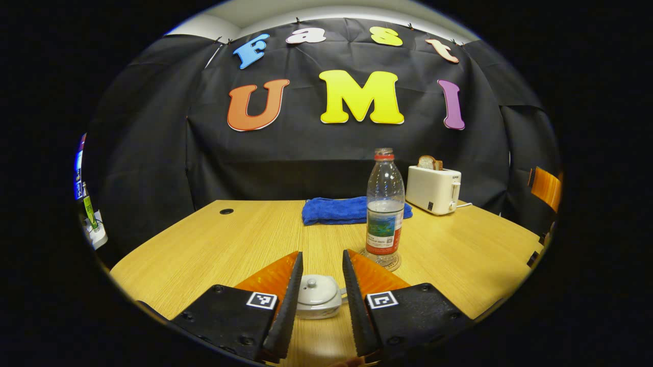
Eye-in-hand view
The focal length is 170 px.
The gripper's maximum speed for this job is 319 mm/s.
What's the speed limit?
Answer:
319 mm/s
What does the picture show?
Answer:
It shows a fisheye view of a gripper over a wooden table with several household objects, in front of a black backdrop with coloured letters.
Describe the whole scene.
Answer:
A two-fingered gripper with orange and black fingers reaches over a light wooden table, with a small white lidded pot between its fingertips. A clear plastic bottle, a folded blue cloth and a white toaster with bread in it are also on the table. Behind them hangs a black curtain with colourful letters.
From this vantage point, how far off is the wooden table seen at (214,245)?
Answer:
0.268 m
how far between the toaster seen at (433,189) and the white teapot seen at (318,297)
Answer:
0.450 m
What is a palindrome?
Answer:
A palindrome is a word or phrase that reads the same forwards and backwards.
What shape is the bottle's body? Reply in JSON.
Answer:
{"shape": "cylindrical"}
